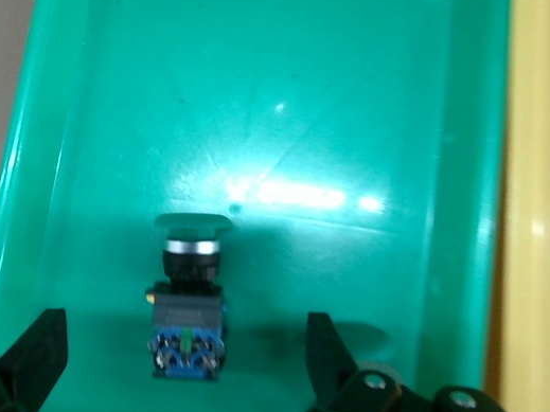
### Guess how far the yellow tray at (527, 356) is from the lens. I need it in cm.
18.5 cm

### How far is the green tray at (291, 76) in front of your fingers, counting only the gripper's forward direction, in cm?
8.2 cm

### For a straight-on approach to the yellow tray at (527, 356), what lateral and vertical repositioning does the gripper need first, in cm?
15.1 cm to the right, then 2.6 cm down

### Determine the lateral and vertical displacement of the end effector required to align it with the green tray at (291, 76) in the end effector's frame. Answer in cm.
5.4 cm to the right, then 10.6 cm up

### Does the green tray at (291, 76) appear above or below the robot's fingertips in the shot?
above

